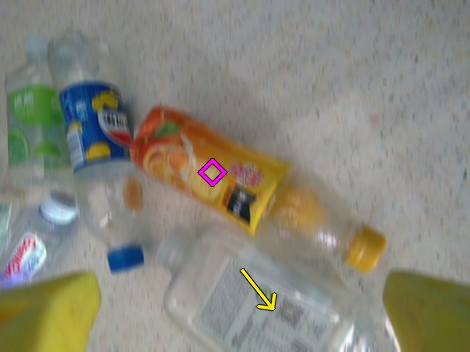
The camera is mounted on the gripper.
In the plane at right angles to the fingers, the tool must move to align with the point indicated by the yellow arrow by 0.023 metres right and 0.095 metres down.
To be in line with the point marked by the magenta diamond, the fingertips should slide 0.019 metres left.
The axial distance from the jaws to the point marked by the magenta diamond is 0.123 metres.
